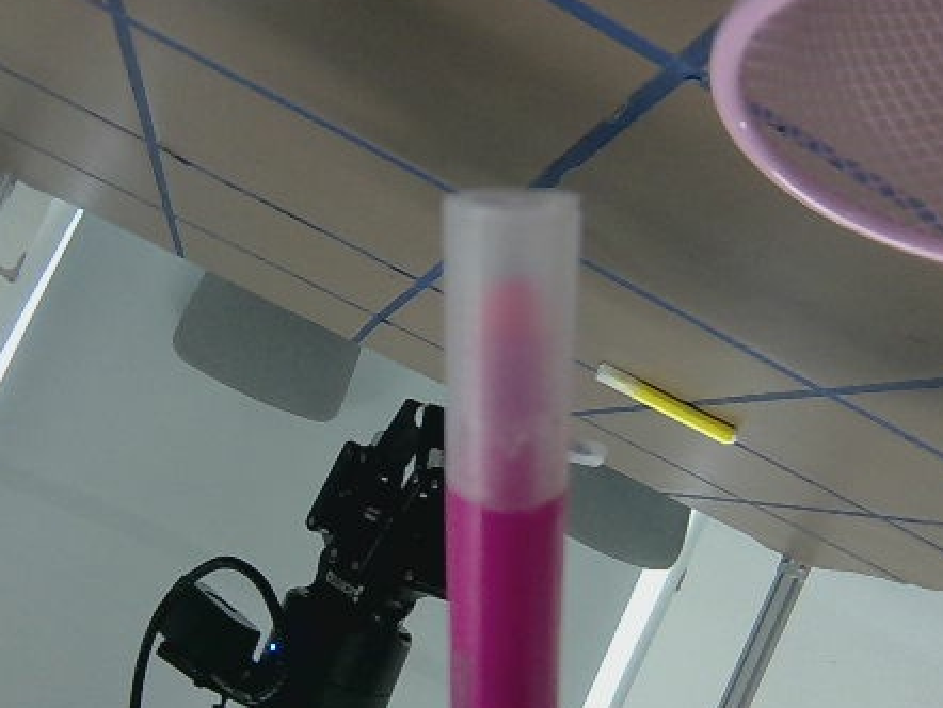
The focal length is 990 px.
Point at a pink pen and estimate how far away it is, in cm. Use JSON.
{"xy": [504, 538], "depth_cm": 12.9}
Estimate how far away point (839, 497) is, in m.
0.933
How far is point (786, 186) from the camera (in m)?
0.196
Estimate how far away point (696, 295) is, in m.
0.575
